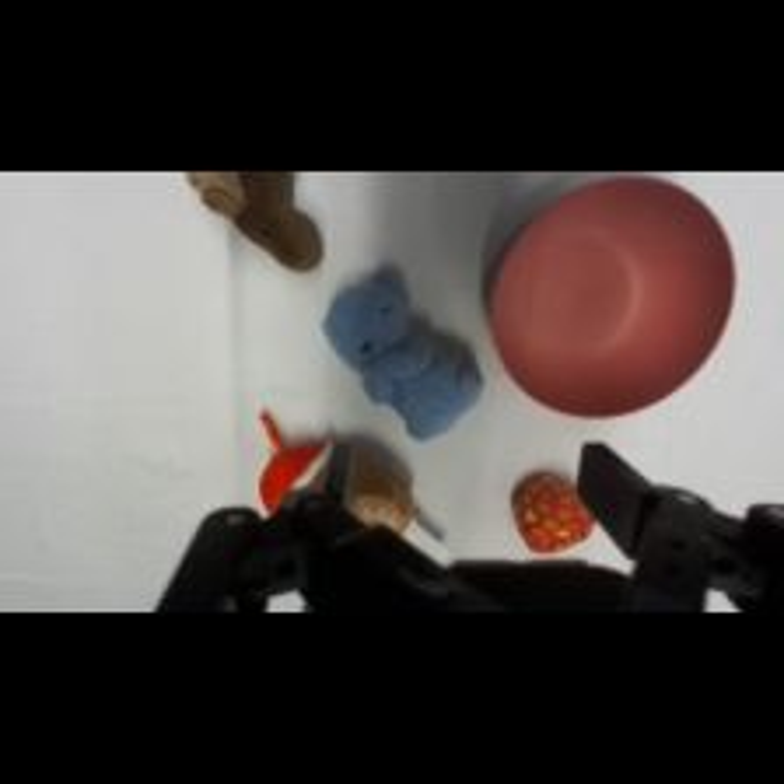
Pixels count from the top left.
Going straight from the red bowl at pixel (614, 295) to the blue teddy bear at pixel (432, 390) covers 18.2 centimeters.
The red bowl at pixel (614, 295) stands 6.0 centimeters high.
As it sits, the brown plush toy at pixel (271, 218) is 5.0 centimeters tall.
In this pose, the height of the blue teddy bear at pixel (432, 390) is 6.5 centimeters.
